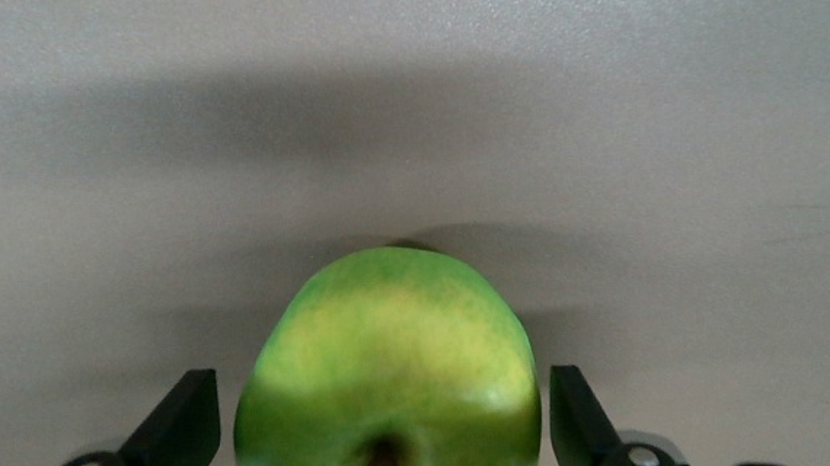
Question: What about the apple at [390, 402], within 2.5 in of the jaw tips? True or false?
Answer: True

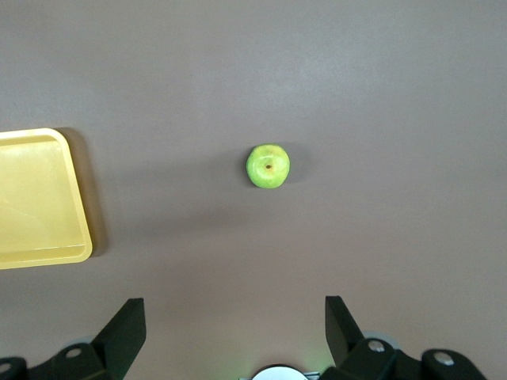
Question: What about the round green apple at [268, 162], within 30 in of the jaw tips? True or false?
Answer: True

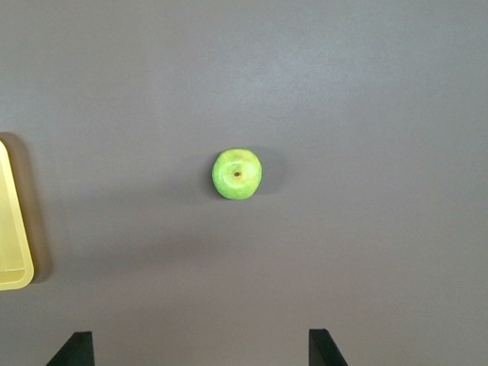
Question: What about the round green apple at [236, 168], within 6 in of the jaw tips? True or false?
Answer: False

